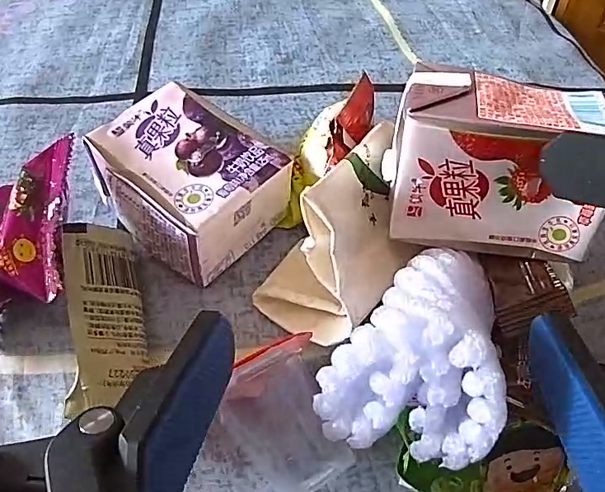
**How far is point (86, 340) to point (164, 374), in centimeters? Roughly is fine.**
Around 7cm.

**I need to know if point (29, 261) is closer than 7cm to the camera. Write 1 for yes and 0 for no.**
0

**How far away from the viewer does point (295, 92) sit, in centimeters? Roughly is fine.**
It's about 28cm away.

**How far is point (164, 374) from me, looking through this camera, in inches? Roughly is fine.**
The camera is 4in from point (164, 374).

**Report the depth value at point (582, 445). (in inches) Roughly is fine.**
It's 3in away.

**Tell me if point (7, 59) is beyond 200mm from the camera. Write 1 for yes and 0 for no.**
1

